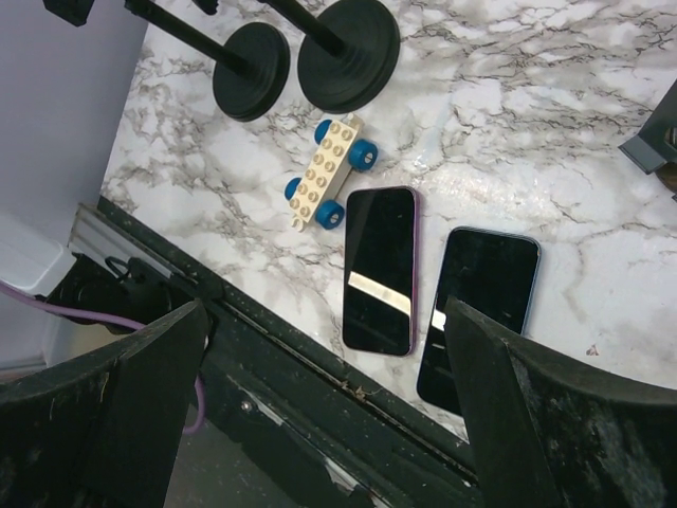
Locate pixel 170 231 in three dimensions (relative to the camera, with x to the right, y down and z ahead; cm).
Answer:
(-22.7, -3.3, 55.1)

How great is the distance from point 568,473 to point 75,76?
75.9cm

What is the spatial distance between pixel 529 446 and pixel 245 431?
0.42 metres

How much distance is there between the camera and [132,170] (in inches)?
24.13

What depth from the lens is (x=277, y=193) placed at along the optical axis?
452 mm

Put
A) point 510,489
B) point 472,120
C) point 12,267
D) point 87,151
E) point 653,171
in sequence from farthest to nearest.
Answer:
point 87,151
point 12,267
point 472,120
point 653,171
point 510,489

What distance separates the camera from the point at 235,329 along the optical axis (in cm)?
47.5

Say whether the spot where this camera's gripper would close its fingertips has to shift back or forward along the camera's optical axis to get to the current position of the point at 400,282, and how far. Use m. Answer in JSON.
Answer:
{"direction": "forward", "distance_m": 0.207}

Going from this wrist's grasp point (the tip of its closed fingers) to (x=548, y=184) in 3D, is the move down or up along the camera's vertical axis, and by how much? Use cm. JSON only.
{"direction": "up", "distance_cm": 7.3}

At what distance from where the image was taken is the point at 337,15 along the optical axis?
0.41 m

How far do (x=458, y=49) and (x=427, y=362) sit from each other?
266 mm

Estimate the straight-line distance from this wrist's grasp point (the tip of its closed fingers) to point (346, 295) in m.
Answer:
0.24

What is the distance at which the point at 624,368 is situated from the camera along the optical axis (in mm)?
273

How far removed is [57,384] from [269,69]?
43.9 centimetres

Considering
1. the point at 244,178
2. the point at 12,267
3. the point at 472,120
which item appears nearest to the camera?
the point at 472,120

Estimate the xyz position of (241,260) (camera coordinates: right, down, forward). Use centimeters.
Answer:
(-11.4, 0.5, 47.5)

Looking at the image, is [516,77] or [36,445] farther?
[516,77]

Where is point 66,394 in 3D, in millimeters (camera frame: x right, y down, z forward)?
(-51, 25, 76)

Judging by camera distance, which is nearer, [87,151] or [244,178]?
[244,178]

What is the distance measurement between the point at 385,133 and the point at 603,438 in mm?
356

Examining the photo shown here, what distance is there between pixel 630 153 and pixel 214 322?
432 millimetres

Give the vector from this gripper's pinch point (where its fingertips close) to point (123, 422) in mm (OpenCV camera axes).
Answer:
(-44, 18, -55)

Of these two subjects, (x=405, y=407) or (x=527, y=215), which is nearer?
(x=527, y=215)

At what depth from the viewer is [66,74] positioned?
603 millimetres

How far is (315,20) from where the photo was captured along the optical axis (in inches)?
14.07

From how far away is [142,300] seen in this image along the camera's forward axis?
1.616 ft

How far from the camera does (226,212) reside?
49.4 cm
